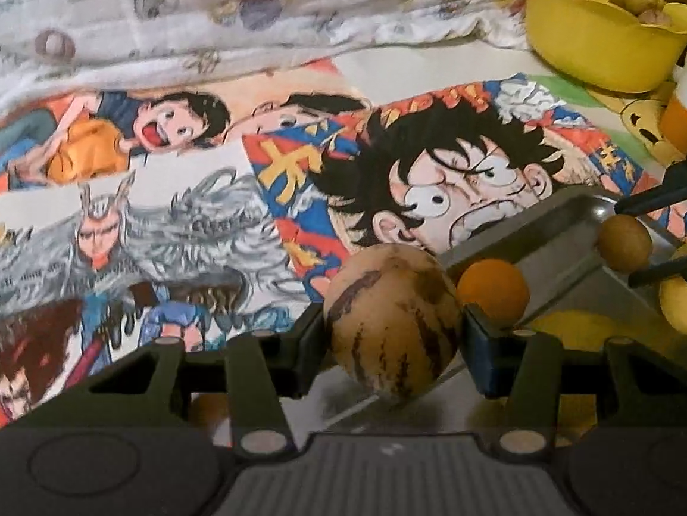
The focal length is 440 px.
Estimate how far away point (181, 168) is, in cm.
27.9
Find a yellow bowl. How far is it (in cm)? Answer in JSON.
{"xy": [598, 44], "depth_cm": 35.5}
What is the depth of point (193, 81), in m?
0.337
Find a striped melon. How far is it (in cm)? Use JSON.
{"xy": [394, 324], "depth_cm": 13.1}
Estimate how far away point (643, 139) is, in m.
0.355
